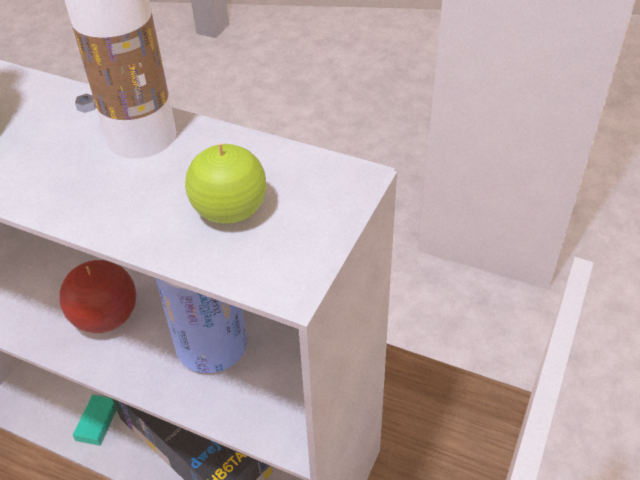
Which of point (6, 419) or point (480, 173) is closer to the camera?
point (6, 419)

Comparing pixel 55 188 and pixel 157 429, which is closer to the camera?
pixel 55 188

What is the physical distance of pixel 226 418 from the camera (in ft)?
2.370

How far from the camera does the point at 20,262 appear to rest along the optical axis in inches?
34.22

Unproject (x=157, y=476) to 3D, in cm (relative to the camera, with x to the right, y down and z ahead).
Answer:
(-19.9, 28.9, 92.8)

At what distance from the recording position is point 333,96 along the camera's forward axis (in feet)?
9.669

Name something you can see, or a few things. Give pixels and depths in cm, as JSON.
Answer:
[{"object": "block", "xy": [95, 420], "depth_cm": 96.4}]

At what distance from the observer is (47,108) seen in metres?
0.689

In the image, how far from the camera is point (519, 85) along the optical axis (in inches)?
71.74

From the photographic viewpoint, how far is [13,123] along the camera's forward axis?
675 millimetres

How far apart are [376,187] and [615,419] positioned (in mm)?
1604

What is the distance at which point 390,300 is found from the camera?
224.0 cm

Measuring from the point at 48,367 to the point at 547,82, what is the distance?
1.393 m

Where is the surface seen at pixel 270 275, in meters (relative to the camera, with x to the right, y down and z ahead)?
(-0.035, 0.025, 0.543)

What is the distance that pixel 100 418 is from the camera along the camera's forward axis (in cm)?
96.6

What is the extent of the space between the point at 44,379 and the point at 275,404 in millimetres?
446

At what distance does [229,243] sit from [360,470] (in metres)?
0.411

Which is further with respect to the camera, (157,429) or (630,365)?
(630,365)
